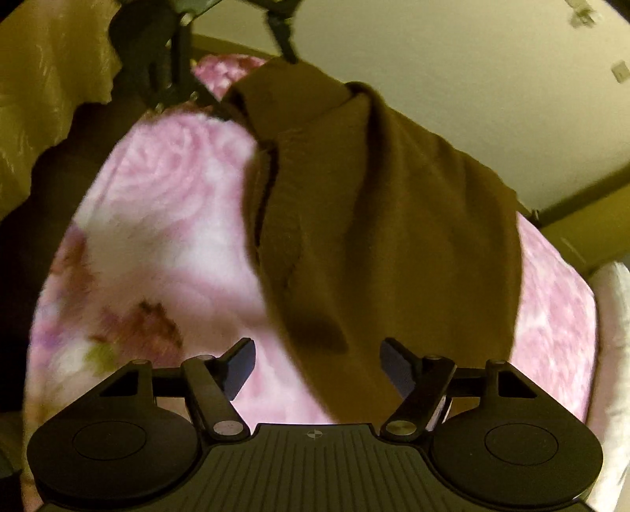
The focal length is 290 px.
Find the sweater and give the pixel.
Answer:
[394,221]

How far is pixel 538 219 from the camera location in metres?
1.07

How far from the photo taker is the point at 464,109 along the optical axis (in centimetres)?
82.8

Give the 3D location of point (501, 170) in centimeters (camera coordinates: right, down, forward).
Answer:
(77.0, -42.3, 98.4)

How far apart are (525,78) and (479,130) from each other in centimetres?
29.4

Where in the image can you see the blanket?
(158, 197)

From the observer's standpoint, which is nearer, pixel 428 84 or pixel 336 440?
pixel 336 440

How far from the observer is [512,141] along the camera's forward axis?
0.85 meters

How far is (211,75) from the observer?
0.24m

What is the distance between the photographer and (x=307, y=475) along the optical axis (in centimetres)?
4.4

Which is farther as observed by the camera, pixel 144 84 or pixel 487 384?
pixel 144 84

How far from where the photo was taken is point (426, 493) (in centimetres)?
3.7

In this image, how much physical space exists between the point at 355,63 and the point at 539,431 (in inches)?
42.26

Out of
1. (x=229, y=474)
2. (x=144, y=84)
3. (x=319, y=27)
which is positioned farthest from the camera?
(x=319, y=27)

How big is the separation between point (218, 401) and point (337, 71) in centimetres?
108.5

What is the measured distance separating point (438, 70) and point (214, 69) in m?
0.84

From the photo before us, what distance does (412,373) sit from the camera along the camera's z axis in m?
0.09

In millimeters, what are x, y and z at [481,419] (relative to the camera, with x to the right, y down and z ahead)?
(39, 35, 55)

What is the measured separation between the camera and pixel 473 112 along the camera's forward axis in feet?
2.70
